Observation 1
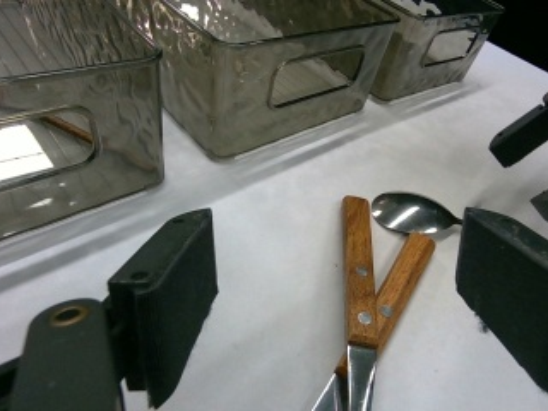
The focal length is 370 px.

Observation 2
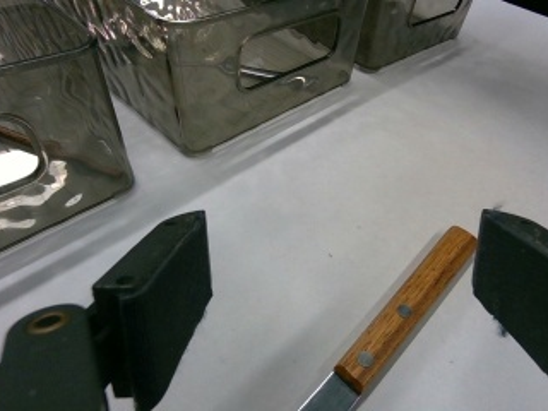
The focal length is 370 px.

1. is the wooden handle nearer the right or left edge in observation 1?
right
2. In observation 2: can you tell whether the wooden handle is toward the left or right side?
right
